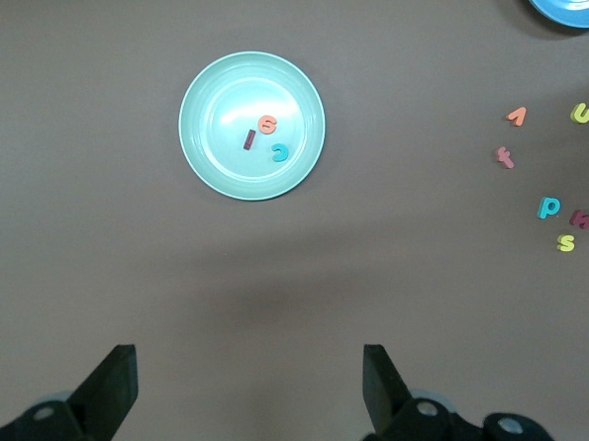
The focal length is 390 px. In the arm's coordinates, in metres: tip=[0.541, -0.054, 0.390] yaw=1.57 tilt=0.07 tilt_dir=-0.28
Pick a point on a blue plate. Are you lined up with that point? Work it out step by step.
Blue plate: at (245, 87)
Where the gripper would land: (273, 207)
Error right in the image ≈ -0.036 m
Error up in the image ≈ 0.167 m
Image right, in the arm's axes = (cos(yaw), sin(yaw)) = (cos(1.57), sin(1.57)) = (0.001, 1.000)
Image up, in the arm's axes = (-sin(yaw), cos(yaw)) = (-1.000, 0.001)
Move = error right × image right + error up × image up = -0.036 × (0.001, 1.000) + 0.167 × (-1.000, 0.001) = (-0.167, -0.036) m
Target = tip + move = (0.541, -0.054) + (-0.167, -0.036) = (0.374, -0.090) m
Length of the move = √((-0.167)² + (-0.036)²) = 0.171 m
Lined up (within 0.02 m)? 0.171 ≥ 0.02, so no
